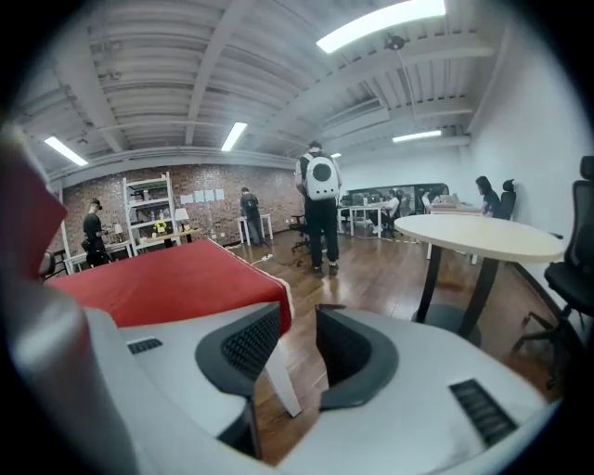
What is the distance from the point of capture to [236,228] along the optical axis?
3.966 m

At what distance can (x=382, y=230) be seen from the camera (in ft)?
10.759

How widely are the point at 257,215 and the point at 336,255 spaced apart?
235.1 centimetres

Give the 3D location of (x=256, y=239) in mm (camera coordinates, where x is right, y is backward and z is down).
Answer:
(-1040, -3487, 135)

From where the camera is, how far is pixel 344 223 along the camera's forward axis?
184.58 inches

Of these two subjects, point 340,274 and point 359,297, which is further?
point 340,274

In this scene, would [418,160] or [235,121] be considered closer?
[235,121]

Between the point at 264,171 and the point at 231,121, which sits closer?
the point at 231,121

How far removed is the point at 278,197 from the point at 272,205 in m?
0.421

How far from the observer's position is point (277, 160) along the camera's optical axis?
4.475m

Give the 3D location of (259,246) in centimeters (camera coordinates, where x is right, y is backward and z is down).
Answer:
(-96.5, -347.4, 29.9)

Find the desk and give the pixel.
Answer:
(281, 382)

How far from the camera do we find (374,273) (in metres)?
1.584

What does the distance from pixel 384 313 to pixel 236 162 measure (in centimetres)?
463.5

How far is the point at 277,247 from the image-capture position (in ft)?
10.648

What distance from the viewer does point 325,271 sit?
1.834m

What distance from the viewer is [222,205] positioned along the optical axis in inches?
142.23

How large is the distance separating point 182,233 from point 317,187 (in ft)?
6.526
